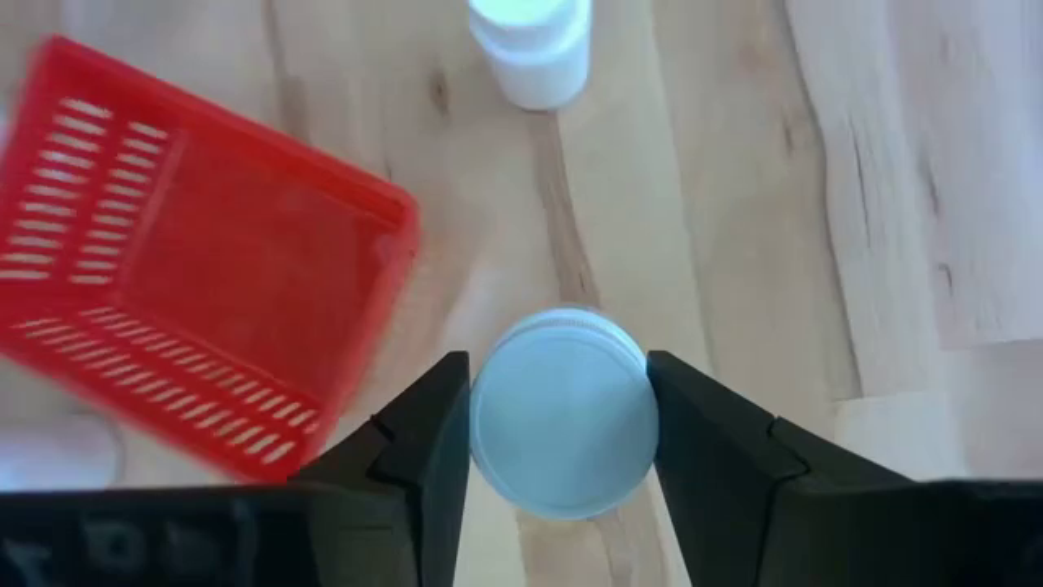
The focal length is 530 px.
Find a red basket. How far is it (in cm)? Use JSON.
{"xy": [207, 251], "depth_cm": 23.7}
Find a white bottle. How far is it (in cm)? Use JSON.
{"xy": [530, 33], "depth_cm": 15.4}
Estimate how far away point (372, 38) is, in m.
0.229
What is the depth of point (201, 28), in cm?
23.8
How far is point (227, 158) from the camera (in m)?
0.236
